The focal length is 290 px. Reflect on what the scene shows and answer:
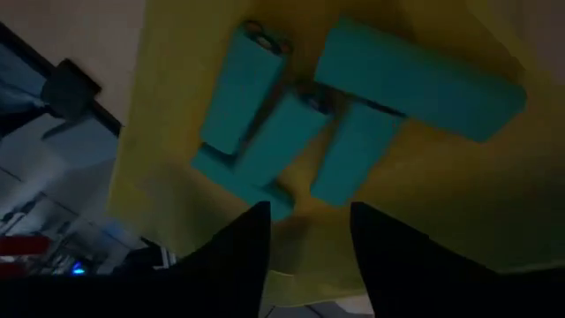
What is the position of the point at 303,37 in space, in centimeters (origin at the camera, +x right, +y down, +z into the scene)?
(0.8, -5.3, 12.2)

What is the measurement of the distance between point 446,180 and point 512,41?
0.246 ft

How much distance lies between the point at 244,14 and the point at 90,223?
3.493m

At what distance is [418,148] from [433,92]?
0.048 metres

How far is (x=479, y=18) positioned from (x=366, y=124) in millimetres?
52

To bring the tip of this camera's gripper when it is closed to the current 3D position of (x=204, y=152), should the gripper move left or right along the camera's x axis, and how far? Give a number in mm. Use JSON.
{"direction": "left", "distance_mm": 56}

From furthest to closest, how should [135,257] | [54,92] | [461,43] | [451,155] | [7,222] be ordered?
[7,222]
[135,257]
[54,92]
[451,155]
[461,43]

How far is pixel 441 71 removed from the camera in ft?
0.319

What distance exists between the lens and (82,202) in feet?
8.111

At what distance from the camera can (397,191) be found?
16.9cm

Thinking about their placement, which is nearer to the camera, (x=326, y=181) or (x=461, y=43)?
(x=461, y=43)

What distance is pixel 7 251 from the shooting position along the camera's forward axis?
2.417 meters

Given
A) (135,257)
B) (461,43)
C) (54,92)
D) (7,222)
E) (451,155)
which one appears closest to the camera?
(461,43)

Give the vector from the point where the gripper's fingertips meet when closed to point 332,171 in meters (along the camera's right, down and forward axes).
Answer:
(0.014, -0.013, 0.038)

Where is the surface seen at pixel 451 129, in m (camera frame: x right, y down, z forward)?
(0.064, -0.012, 0.109)

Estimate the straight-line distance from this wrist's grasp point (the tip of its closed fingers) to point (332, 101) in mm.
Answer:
56

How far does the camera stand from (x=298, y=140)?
0.137 m

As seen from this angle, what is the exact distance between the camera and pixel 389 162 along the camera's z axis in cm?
15.7

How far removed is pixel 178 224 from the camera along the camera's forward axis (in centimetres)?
17.4

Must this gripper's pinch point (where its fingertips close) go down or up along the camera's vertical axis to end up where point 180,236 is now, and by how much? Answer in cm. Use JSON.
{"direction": "down", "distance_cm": 2.7}

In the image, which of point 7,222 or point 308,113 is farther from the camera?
point 7,222

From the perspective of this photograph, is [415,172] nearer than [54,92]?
Yes

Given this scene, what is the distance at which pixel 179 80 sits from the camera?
16.1 cm

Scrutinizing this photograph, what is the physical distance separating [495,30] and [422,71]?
2.9cm

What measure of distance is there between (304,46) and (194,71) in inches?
2.52

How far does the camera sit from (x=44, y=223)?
266.7 centimetres

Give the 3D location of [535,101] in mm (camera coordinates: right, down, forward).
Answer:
(98, -24, 111)
